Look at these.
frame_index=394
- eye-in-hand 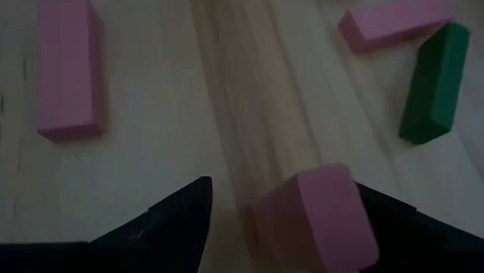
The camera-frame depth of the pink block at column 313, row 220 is 6.2 cm.
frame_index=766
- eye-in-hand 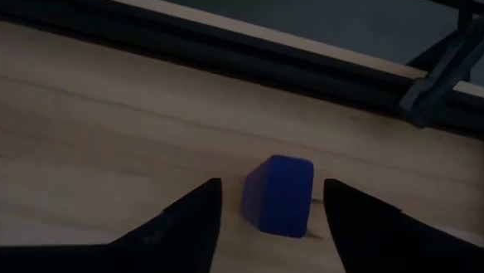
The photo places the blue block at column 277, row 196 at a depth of 8.5 cm.
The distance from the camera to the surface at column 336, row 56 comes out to 16.8 cm.
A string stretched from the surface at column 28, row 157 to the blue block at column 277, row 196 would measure 14.2 cm.
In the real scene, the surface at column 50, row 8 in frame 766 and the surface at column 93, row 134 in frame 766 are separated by 7.4 cm, point to point.
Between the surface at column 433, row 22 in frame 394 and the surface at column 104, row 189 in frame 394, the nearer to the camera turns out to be the surface at column 104, row 189 in frame 394.
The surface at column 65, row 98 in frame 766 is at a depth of 15.6 cm.
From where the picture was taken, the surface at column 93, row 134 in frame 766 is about 15.3 cm away.
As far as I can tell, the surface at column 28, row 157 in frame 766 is 14.7 cm from the camera.
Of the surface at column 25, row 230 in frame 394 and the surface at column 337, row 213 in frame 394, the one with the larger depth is the surface at column 25, row 230 in frame 394.
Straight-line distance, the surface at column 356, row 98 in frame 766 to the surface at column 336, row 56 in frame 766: 3.0 cm.
